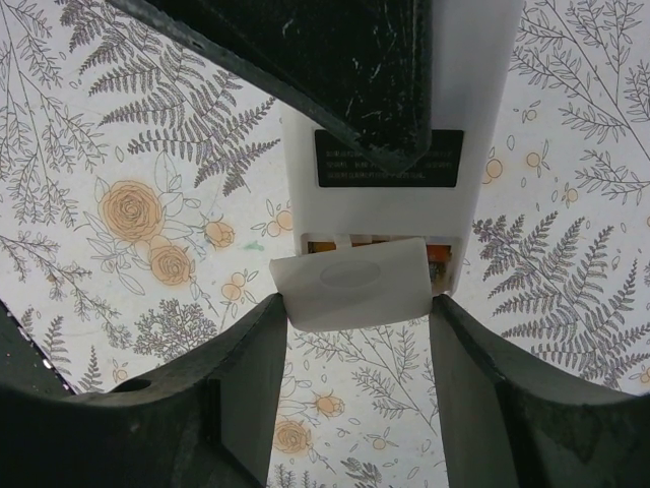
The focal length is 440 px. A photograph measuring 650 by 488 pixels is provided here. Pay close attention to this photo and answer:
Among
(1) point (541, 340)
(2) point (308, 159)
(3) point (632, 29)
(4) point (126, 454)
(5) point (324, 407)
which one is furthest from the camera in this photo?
(5) point (324, 407)

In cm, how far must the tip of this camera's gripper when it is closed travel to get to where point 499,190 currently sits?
15.9

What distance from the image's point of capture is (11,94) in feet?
0.916

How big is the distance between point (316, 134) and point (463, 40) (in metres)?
0.040

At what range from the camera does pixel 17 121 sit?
0.282m

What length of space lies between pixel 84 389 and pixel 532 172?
1.104 feet

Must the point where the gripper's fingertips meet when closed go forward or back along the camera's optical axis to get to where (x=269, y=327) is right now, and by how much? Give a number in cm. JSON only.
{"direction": "back", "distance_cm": 2.9}

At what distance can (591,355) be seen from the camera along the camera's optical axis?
0.282 m

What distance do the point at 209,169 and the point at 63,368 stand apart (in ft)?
0.585

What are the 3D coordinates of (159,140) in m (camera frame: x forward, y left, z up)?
(0.277, 0.100, 0.063)

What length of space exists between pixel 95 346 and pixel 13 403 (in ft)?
1.011

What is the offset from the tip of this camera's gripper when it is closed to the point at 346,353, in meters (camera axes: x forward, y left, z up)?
(0.149, -0.004, -0.054)

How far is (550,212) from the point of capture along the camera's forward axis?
264mm

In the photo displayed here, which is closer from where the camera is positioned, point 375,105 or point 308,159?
point 375,105

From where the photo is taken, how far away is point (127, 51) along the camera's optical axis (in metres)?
0.267

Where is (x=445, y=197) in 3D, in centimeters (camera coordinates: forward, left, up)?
(11.8, -3.3, 1.3)

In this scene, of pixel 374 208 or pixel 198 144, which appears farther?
pixel 198 144

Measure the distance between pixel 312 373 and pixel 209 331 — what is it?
2.95 inches

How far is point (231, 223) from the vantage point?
28.4 cm

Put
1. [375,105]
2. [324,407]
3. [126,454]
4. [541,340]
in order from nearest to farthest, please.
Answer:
[126,454] < [375,105] < [541,340] < [324,407]

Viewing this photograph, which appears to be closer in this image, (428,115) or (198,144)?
(428,115)

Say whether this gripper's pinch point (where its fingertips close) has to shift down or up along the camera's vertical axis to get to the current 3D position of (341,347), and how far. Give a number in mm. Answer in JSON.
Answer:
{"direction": "down", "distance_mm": 50}

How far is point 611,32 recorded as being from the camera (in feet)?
0.782

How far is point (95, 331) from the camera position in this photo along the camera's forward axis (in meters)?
0.310

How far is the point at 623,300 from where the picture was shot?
0.891 feet

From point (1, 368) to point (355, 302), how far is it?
304 mm

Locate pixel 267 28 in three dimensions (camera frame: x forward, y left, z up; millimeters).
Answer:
(84, 11, 40)
